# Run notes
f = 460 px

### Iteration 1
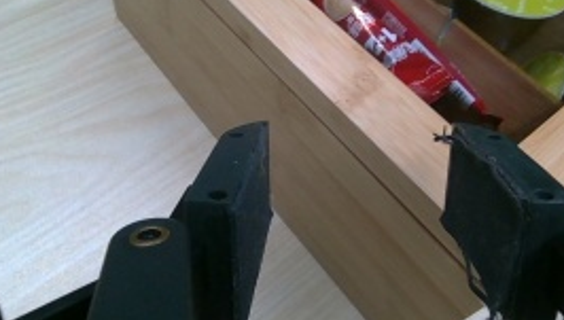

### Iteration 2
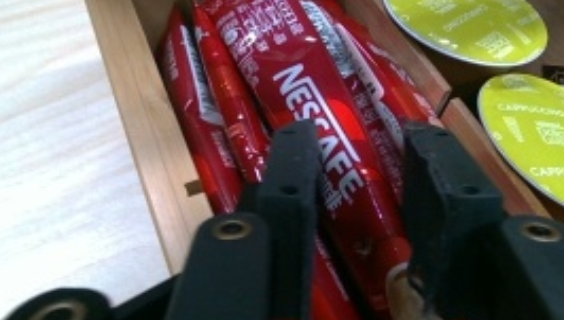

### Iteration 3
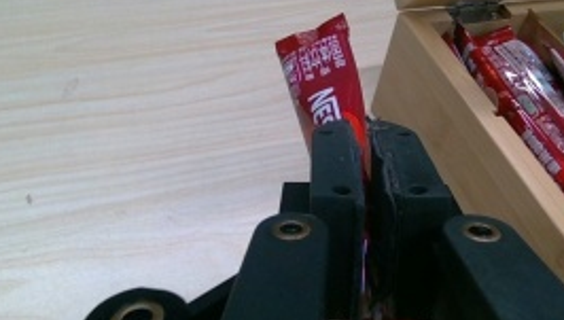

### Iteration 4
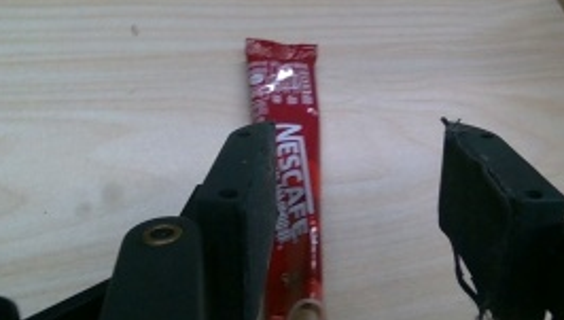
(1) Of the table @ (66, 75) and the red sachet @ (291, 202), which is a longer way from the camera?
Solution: The table
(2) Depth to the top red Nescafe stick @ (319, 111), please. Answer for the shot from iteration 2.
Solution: Approximately 11.0 centimetres
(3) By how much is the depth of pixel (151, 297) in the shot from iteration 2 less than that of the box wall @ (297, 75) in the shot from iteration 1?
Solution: 7.0 centimetres
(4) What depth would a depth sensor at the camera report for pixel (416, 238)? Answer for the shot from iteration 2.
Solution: Approximately 8.1 centimetres
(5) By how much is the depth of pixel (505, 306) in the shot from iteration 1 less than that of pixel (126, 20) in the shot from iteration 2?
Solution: 5.4 centimetres
